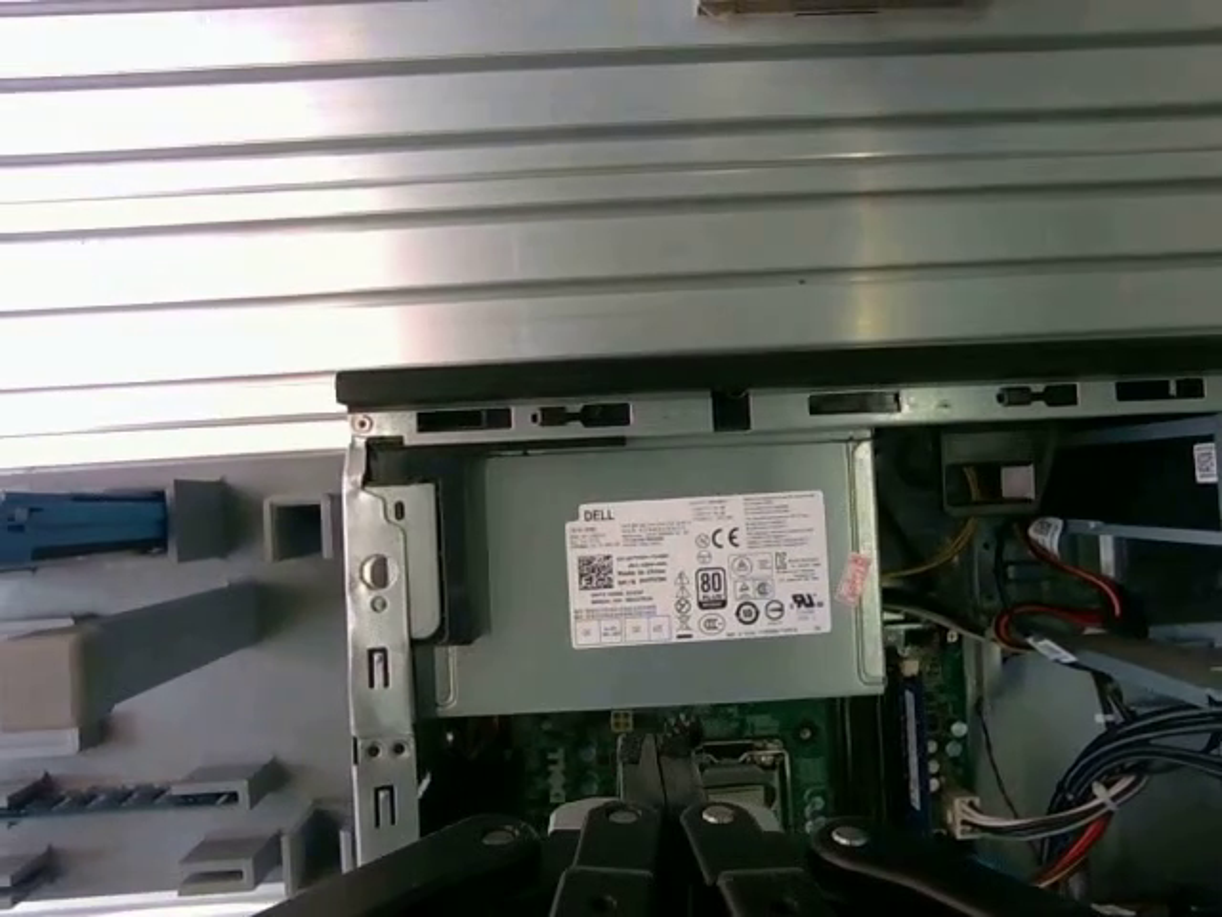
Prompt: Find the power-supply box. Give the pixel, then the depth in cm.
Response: (671, 572), 22.3 centimeters

